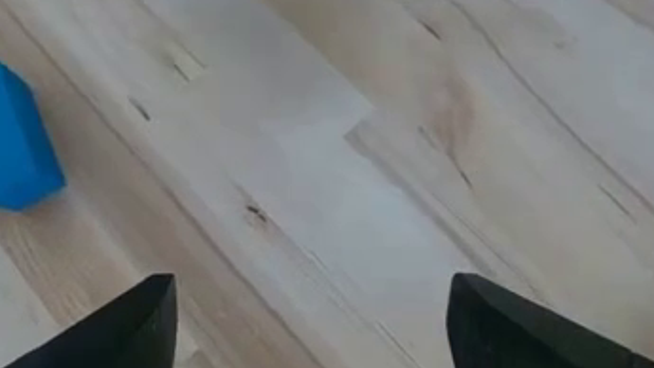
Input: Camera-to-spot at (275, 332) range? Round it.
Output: Roughly 27 cm from the viewpoint.
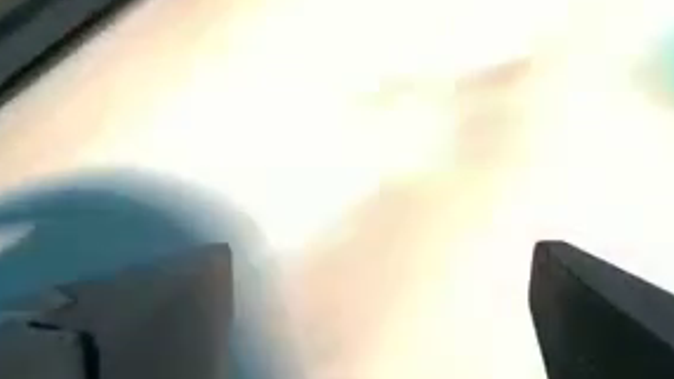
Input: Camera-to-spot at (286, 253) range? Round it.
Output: Roughly 24 cm from the viewpoint.
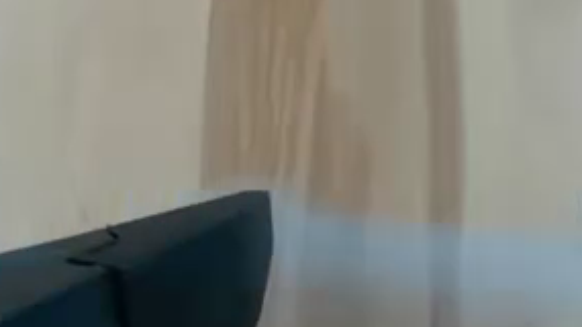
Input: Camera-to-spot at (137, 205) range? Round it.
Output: Roughly 24 cm from the viewpoint.
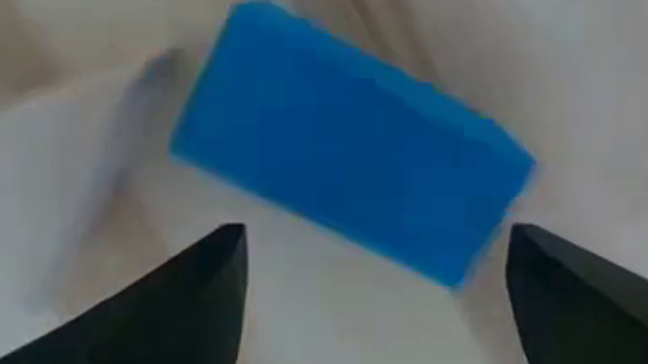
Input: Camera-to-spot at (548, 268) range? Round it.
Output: Roughly 9 cm from the viewpoint.
